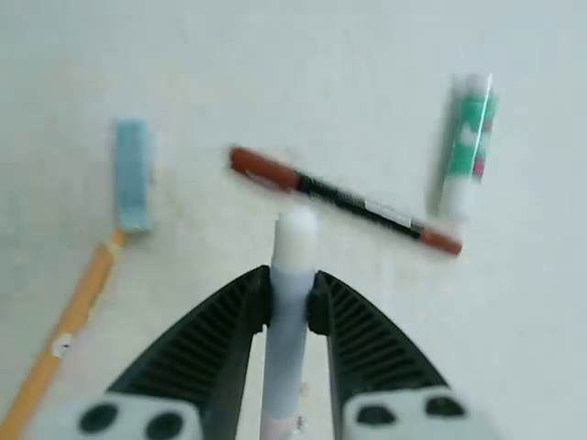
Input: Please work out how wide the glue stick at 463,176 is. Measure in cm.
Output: 1.9
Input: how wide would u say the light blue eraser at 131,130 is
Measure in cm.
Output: 1.7
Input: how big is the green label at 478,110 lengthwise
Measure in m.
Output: 0.046
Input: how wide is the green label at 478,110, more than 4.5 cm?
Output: nope
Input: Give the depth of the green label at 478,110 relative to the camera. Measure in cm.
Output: 24.1
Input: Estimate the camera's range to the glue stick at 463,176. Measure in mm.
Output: 239
